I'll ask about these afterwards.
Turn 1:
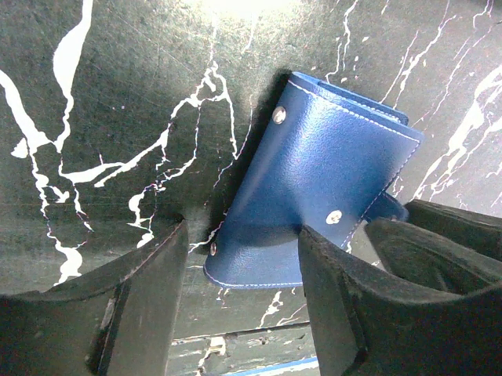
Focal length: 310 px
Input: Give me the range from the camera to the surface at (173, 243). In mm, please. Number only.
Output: 120
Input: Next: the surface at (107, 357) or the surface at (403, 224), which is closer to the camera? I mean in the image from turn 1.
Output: surface at (107, 357)
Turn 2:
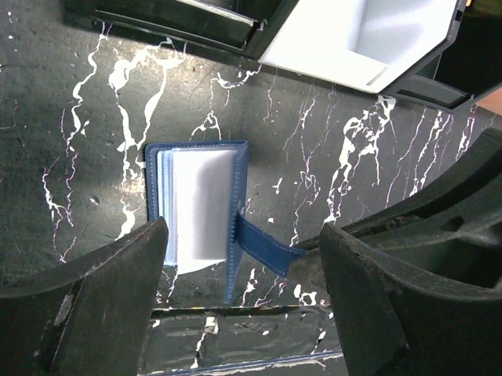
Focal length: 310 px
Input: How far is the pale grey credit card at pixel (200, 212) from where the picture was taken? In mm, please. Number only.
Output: 249
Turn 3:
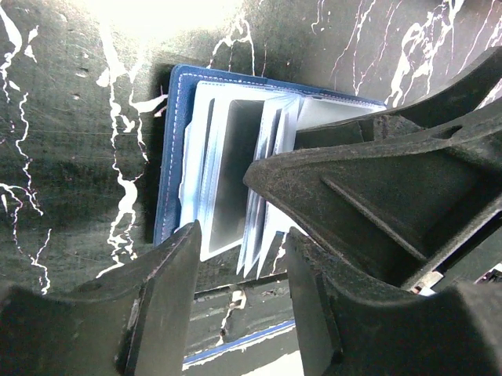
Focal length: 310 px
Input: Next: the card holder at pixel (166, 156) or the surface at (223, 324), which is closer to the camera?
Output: card holder at pixel (166, 156)
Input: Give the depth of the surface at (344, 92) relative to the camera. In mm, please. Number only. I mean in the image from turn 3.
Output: 212
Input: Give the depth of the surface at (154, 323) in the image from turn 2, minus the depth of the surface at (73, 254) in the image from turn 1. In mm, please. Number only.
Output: 141
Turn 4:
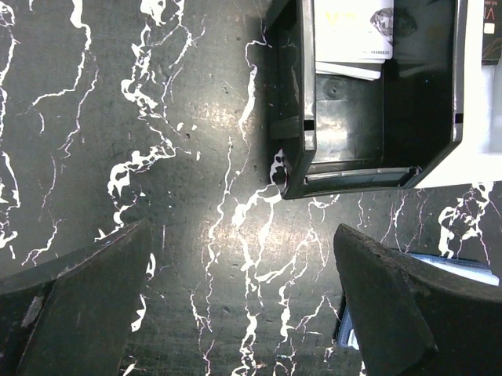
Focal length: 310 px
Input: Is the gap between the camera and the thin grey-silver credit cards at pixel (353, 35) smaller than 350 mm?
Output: yes
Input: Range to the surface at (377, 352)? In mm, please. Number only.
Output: 99
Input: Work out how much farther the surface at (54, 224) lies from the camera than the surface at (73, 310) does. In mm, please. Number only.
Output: 166
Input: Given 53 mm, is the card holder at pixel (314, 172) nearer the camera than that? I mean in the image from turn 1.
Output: no
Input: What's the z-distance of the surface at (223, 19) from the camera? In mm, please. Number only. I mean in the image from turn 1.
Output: 101
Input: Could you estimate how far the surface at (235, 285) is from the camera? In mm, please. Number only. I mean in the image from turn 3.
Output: 247
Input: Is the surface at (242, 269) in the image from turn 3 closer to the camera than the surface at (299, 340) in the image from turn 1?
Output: yes
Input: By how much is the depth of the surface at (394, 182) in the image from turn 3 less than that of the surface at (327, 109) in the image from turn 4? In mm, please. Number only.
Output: 158
